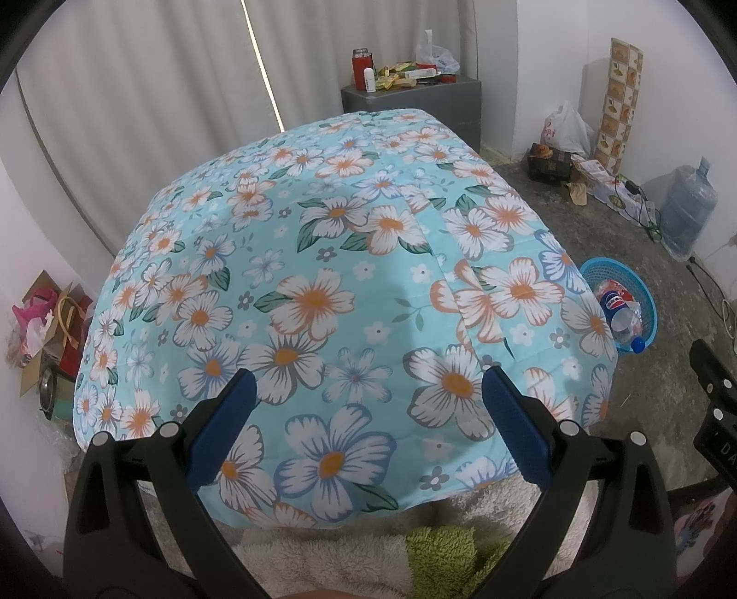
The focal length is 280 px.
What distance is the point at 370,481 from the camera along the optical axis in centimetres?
13.6

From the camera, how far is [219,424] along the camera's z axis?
2.98 inches

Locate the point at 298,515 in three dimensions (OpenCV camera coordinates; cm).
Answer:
(-4.4, 13.5, 12.9)

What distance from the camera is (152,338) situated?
0.733ft

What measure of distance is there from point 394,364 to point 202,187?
1.445ft

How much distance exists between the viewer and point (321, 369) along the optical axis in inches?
7.40

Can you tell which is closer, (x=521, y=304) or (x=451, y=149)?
(x=521, y=304)

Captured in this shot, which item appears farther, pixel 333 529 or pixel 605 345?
pixel 605 345

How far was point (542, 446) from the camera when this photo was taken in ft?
0.20

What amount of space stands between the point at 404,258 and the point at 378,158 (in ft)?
0.62

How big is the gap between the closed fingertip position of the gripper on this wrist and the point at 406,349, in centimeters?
6.2

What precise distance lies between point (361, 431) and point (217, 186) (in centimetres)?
42.2

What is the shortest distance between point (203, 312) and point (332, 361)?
14.0 cm

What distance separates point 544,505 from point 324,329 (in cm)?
18.3

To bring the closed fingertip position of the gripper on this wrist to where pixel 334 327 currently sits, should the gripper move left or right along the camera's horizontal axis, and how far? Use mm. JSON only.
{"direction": "left", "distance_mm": 26}

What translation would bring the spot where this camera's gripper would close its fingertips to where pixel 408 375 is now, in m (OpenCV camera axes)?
(0.025, 0.017, 0.045)

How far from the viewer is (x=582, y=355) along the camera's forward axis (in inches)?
6.53

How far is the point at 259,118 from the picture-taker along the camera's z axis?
2.982 feet

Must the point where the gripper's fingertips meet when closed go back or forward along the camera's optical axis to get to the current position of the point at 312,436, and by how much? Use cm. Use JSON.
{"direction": "forward", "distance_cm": 2.6}

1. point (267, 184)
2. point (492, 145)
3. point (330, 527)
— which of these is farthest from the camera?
point (492, 145)

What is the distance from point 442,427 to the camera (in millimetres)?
151

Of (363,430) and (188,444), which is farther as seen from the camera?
(363,430)

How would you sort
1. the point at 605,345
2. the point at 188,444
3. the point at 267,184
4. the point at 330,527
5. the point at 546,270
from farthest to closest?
the point at 267,184
the point at 546,270
the point at 605,345
the point at 330,527
the point at 188,444

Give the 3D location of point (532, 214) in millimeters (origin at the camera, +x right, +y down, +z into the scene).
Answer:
(174, -85, 261)

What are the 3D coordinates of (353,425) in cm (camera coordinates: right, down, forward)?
(-1.0, 7.9, 15.8)

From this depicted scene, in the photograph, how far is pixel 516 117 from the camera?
0.99 metres

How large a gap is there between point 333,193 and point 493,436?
0.926ft
